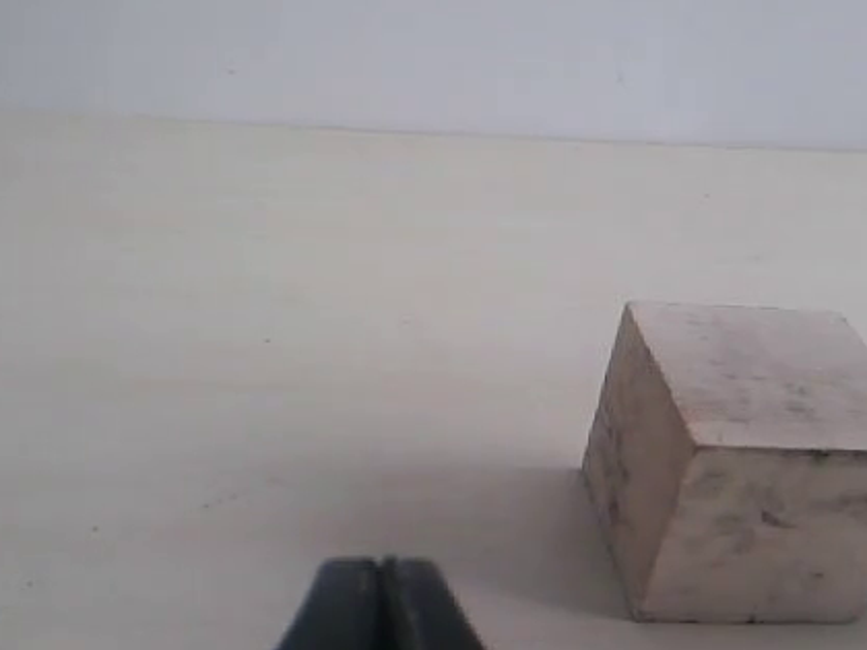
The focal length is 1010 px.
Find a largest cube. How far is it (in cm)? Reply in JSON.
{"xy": [760, 461], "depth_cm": 28.8}
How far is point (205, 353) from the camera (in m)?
0.435
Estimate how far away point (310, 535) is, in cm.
35.2
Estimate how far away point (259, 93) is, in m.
0.634
